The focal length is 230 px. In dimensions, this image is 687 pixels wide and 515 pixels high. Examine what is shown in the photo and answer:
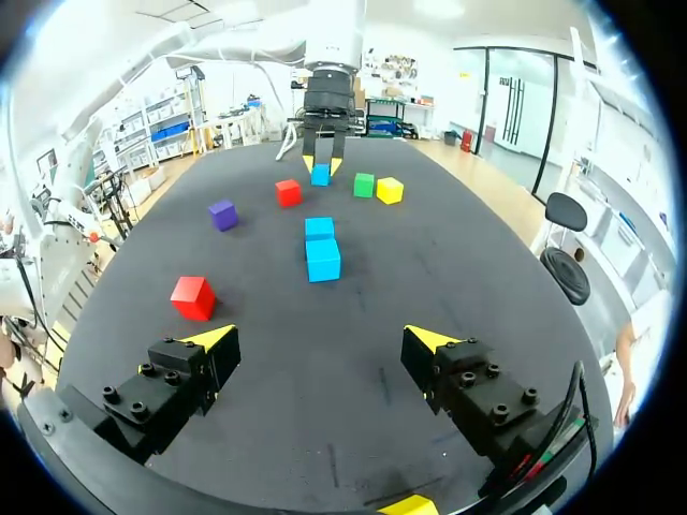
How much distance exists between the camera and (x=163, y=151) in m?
3.295

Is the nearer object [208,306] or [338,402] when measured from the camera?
[338,402]

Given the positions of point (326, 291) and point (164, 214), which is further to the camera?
point (164, 214)

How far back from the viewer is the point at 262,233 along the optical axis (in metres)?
0.288

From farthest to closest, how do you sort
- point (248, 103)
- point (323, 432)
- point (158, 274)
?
point (248, 103) > point (158, 274) > point (323, 432)

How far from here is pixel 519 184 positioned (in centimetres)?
246.7

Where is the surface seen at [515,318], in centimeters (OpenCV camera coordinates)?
(20.1, 7.4, 17.3)

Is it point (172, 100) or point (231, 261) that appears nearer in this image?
point (231, 261)

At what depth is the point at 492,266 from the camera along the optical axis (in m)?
0.233

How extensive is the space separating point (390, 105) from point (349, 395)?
434.4cm

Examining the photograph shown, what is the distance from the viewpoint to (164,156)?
10.984ft

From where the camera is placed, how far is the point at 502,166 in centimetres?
284.4

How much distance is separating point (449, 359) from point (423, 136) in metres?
4.617

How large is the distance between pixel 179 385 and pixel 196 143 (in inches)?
176.01

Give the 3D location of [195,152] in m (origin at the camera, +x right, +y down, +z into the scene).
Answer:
(-2.387, -1.742, 3.319)

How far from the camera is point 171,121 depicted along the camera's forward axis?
10.064 feet

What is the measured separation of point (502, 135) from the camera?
2.773 meters

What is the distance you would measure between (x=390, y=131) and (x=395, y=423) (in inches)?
161.16

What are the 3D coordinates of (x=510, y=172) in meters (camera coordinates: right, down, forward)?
(2.975, -1.265, 2.664)

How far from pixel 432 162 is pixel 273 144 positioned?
46.9 cm

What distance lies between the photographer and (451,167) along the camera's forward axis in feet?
8.616

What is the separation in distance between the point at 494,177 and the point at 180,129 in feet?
17.440

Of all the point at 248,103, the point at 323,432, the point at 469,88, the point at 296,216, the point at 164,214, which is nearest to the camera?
the point at 323,432
